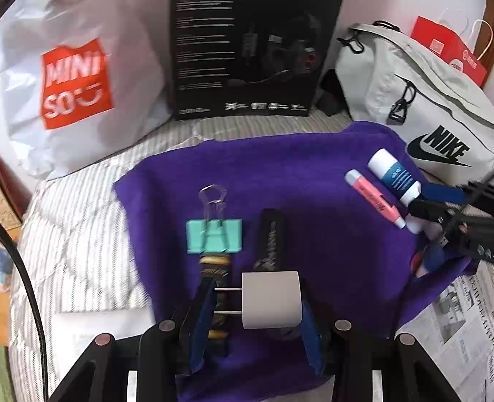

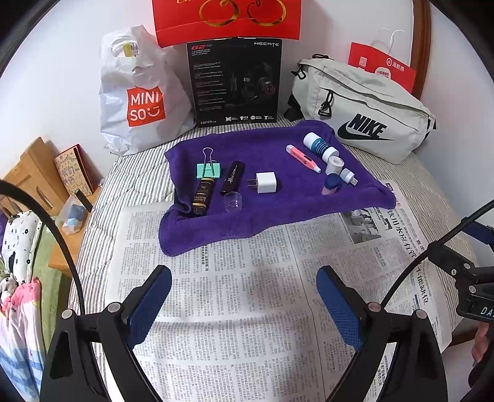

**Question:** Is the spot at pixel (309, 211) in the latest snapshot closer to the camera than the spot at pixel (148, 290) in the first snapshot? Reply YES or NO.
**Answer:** NO

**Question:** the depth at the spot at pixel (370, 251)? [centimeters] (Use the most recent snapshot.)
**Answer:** 23.6

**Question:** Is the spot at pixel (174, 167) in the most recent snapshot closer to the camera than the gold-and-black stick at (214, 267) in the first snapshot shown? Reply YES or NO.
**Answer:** NO

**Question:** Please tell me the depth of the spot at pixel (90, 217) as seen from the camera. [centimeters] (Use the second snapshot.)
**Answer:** 29.1

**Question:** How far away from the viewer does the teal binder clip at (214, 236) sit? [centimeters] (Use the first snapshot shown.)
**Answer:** 17.2

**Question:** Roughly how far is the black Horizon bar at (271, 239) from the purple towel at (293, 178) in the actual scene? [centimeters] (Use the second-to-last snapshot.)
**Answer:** 8.7

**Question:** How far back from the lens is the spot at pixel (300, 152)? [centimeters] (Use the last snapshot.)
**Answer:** 34.6

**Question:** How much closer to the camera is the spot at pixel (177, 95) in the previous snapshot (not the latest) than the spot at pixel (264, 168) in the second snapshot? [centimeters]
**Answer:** 7.4

